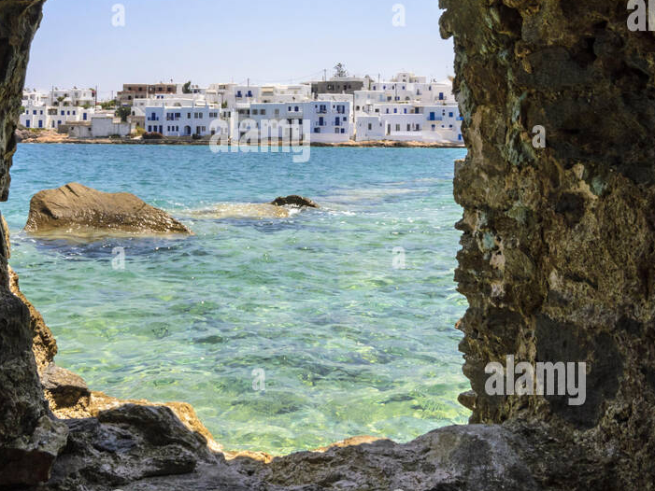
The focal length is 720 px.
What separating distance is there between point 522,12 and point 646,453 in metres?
2.69

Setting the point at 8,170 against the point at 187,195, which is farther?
the point at 187,195

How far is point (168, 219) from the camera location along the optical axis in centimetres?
2102

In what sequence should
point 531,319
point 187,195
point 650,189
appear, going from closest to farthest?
point 650,189 < point 531,319 < point 187,195

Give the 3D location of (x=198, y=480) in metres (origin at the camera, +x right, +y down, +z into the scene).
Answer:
(-0.76, 1.36, 4.30)

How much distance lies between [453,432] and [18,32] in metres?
3.74

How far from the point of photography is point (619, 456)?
430cm

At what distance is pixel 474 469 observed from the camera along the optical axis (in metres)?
4.52

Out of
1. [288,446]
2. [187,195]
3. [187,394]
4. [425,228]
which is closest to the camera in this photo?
[288,446]

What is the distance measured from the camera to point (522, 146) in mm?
5212

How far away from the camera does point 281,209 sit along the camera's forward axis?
27.1 metres

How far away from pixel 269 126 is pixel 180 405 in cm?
6796

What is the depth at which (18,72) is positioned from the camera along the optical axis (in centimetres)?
432

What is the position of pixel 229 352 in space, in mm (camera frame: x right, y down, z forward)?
(-1545, 1648, 11303)

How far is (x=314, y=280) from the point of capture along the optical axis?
16335 mm

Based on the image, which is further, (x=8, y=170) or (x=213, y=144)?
(x=213, y=144)

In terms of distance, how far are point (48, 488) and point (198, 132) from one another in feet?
247

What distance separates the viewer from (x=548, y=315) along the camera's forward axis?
5.14 metres

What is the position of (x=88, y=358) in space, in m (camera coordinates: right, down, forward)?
(-3.57, 1.69, 10.65)

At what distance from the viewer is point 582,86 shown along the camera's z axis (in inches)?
173

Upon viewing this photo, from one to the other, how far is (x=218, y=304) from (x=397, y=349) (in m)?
4.07

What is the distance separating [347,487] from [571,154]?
2441 millimetres
